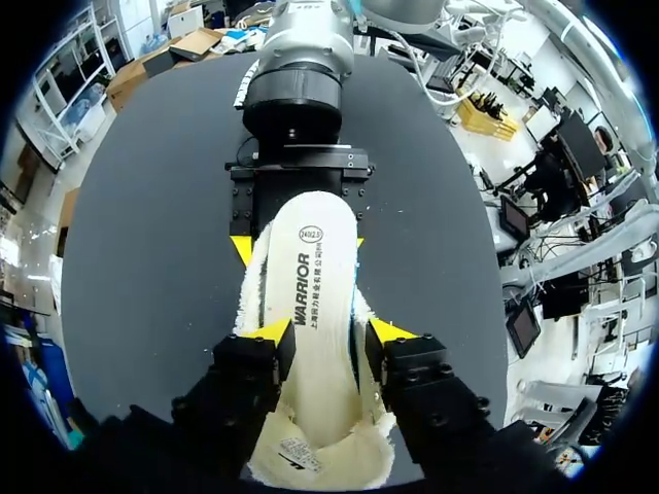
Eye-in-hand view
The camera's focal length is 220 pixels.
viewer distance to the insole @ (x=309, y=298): 12.8 centimetres.
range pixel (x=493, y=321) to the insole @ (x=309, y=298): 25.2 centimetres.
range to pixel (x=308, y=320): 12.3 centimetres.
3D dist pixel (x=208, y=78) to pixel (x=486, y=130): 234.0 centimetres.
